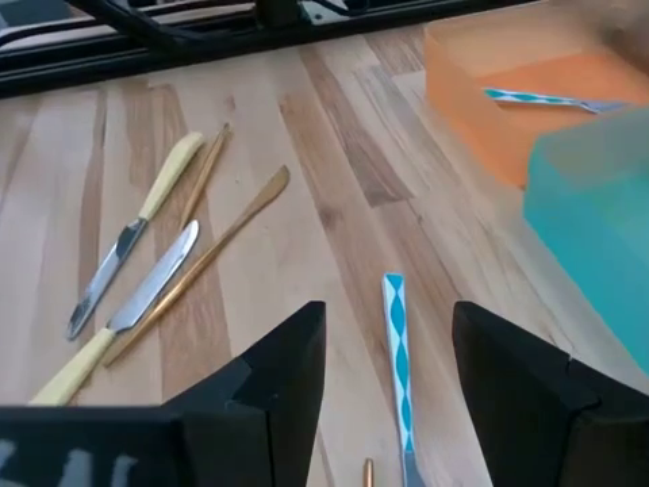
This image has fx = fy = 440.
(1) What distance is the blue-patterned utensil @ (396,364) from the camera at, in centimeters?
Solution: 28.0 centimeters
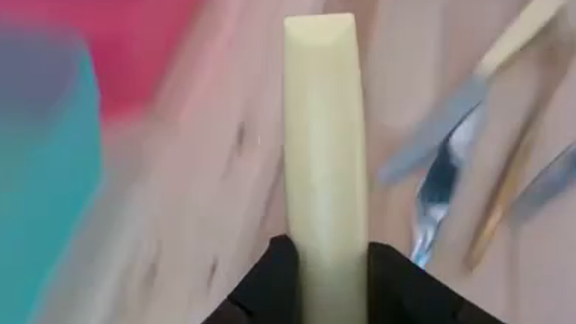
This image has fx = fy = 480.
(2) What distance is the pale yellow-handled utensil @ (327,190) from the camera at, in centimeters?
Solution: 9.9 centimeters
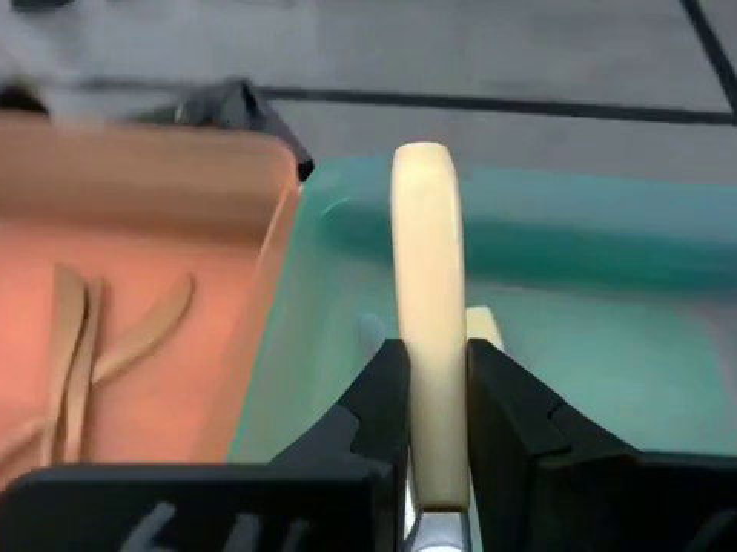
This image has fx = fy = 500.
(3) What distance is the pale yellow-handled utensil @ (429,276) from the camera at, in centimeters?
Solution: 9.8 centimeters
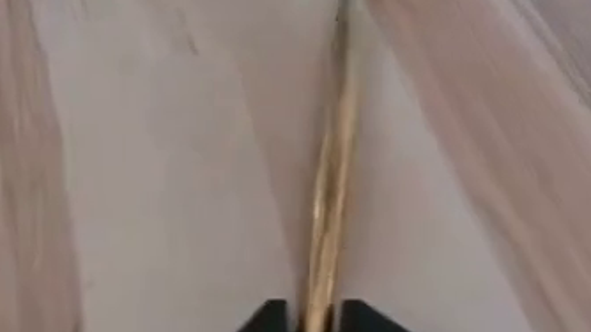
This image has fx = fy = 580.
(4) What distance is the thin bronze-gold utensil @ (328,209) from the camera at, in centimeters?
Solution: 12.0 centimeters
